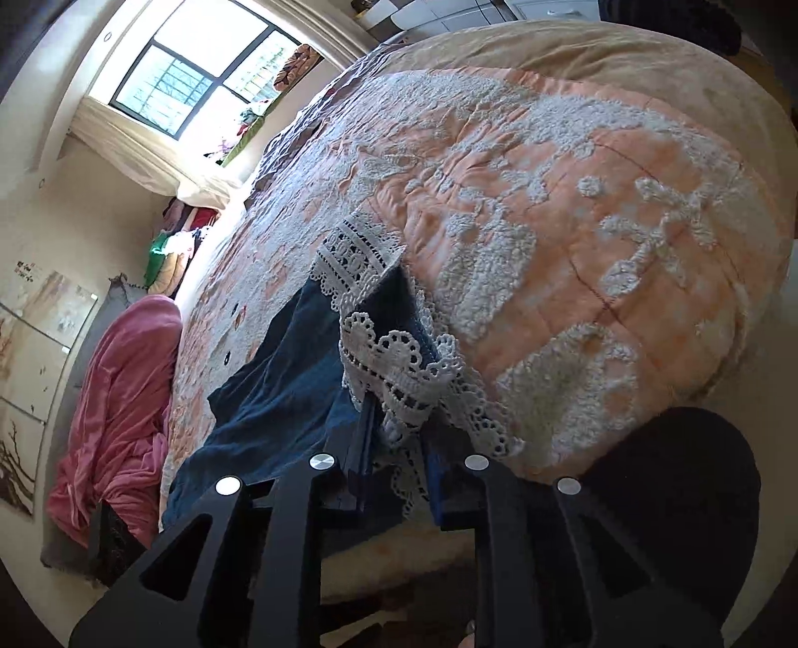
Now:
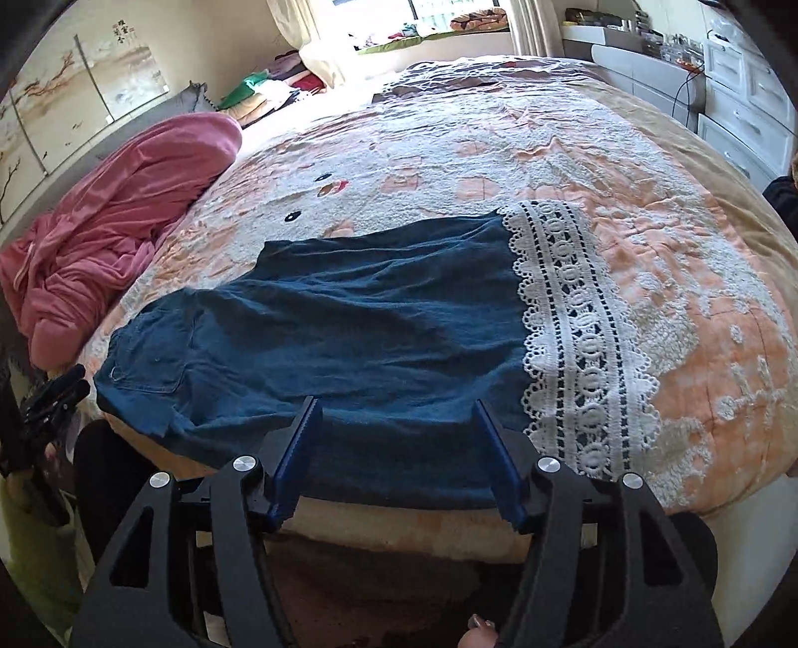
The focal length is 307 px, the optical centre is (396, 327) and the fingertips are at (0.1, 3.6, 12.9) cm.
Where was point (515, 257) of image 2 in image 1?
[330, 298]
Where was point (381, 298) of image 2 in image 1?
[272, 397]
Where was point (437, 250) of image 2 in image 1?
[286, 333]
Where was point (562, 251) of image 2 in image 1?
[356, 265]
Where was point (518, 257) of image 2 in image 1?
[332, 296]
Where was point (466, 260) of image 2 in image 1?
[302, 328]
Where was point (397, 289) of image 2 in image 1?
[277, 383]
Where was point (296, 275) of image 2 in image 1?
[236, 410]
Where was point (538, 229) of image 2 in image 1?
[332, 261]
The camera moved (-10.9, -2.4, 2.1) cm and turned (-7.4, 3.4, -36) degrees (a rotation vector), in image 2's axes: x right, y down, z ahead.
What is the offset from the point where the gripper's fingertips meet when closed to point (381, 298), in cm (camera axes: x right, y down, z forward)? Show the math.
Match in image 1: (272, 397)
Lens distortion: too large to triangulate
Estimated depth ≈ 20.6 cm
Right of the camera = (x - centre x) × depth / focal length = (381 - 396) × 20.6 / 307 = -1.0 cm
Down from the camera = (y - centre y) × depth / focal length = (298 - 327) × 20.6 / 307 = -1.9 cm
From the fingertips = (right, down, depth) - fingertips = (-1.0, -1.9, 20.6) - (0.1, 3.6, 12.9) = (-1.1, -5.5, 7.7) cm
Would closing now pinch that exact spot? no
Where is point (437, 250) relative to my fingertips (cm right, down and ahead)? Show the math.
Match in image 1: (286, 333)
Lens distortion: small
Without the rotation = (286, 333) rotated by (7.4, -3.4, 36) degrees = (294, 221)
Parallax in x = 294 - 437 = -143 px
Pixels from centre = 294 - 396 = -102 px
Depth = (focal length × move right - pixels from centre × move ahead) / parallax = (307 × (-10.9) - (-102) × 2.1) / (-143) = (-3346.3 - (-214.2)) / (-143) = -3132.1 / (-143) = 21.9 cm
Right of the camera ≈ 3.0 cm
Down from the camera ≈ -5.7 cm
From the fingertips = (right, down, depth) - fingertips = (3.0, -5.7, 21.9) - (0.1, 3.6, 12.9) = (2.9, -9.3, 9.0) cm
Would closing now pinch that exact spot? no
